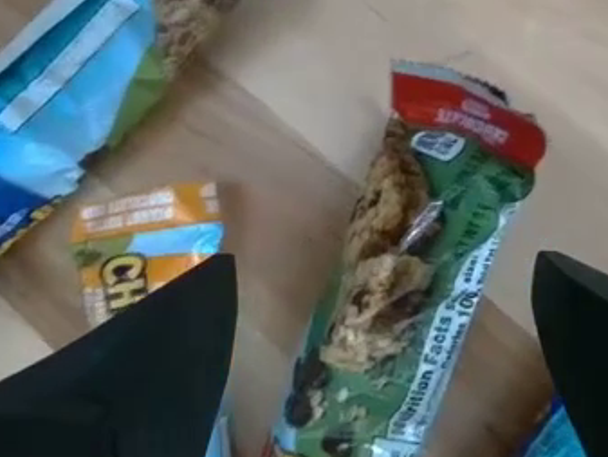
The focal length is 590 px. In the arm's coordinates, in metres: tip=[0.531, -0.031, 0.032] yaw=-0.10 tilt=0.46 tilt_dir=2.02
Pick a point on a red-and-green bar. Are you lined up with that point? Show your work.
Red-and-green bar: pixel (396, 282)
Where the gripper would land: (397, 266)
Offset right in the picture ~ -0.001 m
Offset up in the picture ~ -0.004 m
Picture right, in the arm's axes = (cos(yaw), sin(yaw)) = (cos(-0.10), sin(-0.10)) = (0.995, -0.100)
Picture up, in the arm's axes = (-sin(yaw), cos(yaw)) = (0.100, 0.995)
Move = offset right * picture right + offset up * picture up = -0.001 * (0.995, -0.100) + (-0.004) * (0.100, 0.995) = (-0.001, -0.004) m
Target = tip + move = (0.531, -0.031) + (-0.001, -0.004) = (0.530, -0.035) m
Distance to move = sqrt((-0.001)**2 + (-0.004)**2) = 0.004 m
Lined up (within 0.02 m)? 0.004 < 0.02, so yes
